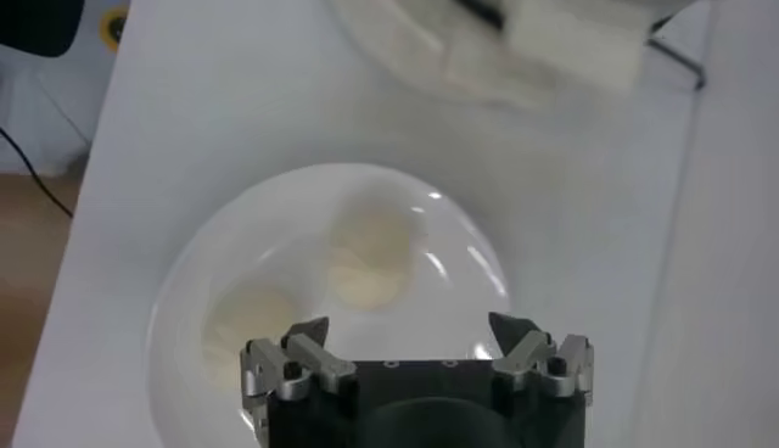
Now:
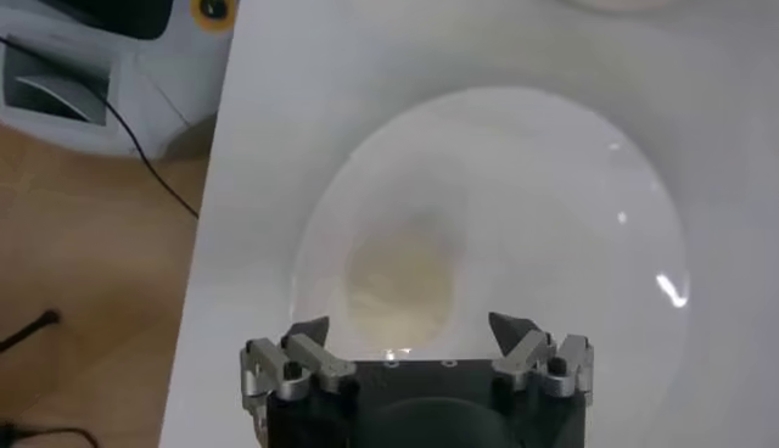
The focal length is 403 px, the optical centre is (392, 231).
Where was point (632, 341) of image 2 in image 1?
hidden
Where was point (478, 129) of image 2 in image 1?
[334, 196]
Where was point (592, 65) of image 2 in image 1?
[440, 142]
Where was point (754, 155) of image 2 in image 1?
[572, 221]
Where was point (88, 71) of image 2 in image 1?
out of view
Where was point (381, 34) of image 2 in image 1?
[252, 107]
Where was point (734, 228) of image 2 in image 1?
[557, 280]
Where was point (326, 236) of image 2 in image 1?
[188, 287]
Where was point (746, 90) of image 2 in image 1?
[566, 169]
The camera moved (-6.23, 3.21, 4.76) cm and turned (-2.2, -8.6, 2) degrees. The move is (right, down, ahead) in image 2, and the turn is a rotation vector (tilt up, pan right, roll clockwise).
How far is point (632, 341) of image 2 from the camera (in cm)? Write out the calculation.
In image 1: hidden, so can't triangulate
Estimated depth ≈ 33.0 cm
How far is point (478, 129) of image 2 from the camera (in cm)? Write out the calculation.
In image 1: (334, 196)
Lens distortion: small
With the camera's turn undone = (334, 196) rotated by (2.2, 8.6, -2) degrees = (393, 182)
Shift in x = 393 − 478 = -85 px
Pixels from centre = 393 − 392 = 1 px
Depth = (focal length × move right − pixels from centre × move ahead) / shift = (403 × (-6.23) − 1 × 4.76) / (-85) = (-2510.69 − 4.76) / (-85) = -2515.45 / (-85) = 29.6 cm
